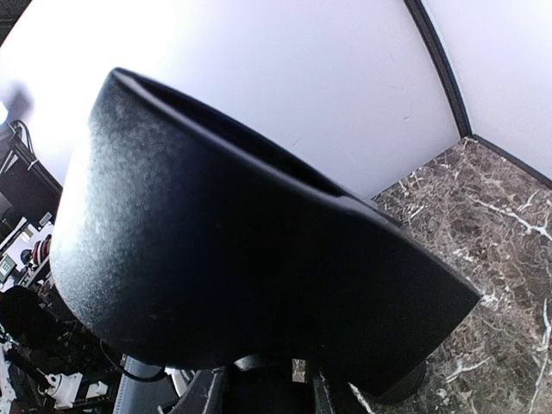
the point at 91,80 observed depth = 567 millimeters
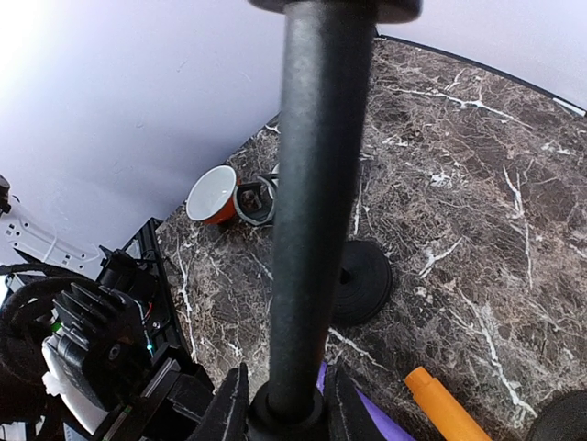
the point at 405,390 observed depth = 290 millimeters
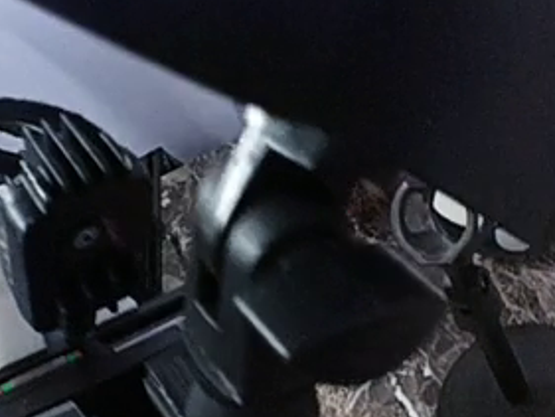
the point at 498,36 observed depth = 76 millimeters
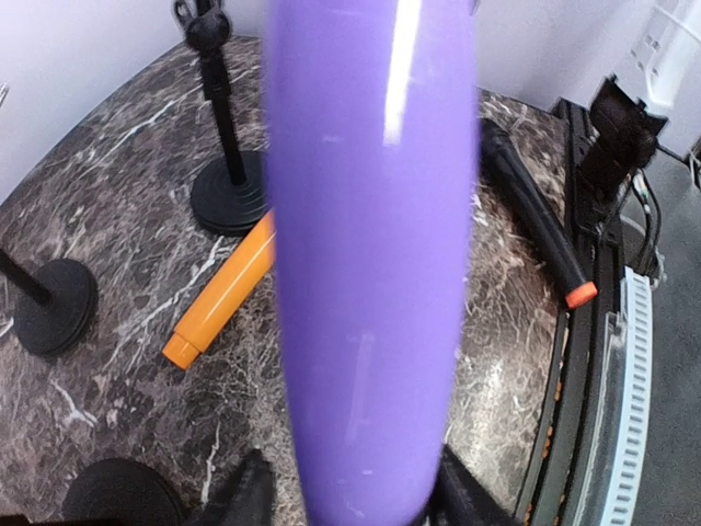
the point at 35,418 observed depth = 248 millimeters
